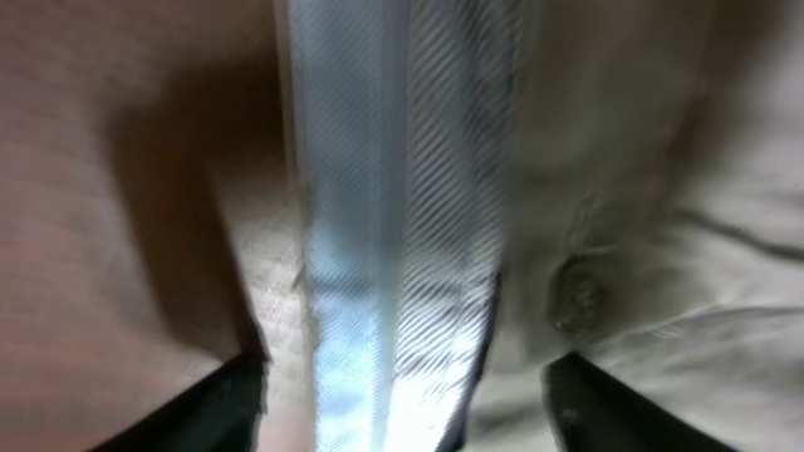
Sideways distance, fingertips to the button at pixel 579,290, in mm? It's 43 mm right.
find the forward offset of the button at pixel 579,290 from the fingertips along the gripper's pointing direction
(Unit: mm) About 11 mm along the axis.
